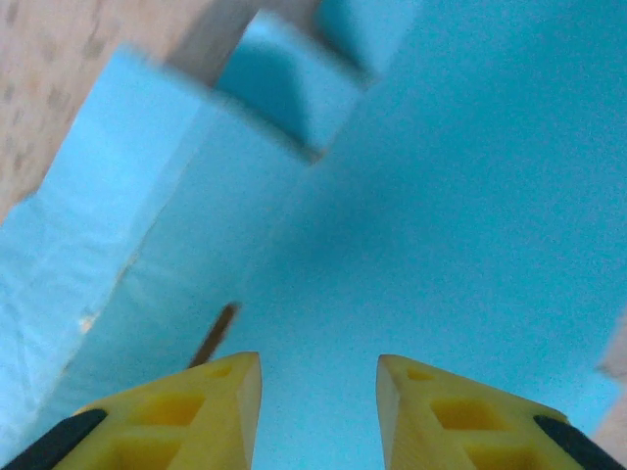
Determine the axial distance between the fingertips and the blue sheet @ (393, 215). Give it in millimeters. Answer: 64
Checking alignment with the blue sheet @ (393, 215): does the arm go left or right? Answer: right
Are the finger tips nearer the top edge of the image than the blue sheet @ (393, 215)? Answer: no
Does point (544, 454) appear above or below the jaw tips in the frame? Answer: below
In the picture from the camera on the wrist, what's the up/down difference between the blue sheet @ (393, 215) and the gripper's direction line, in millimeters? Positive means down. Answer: -14
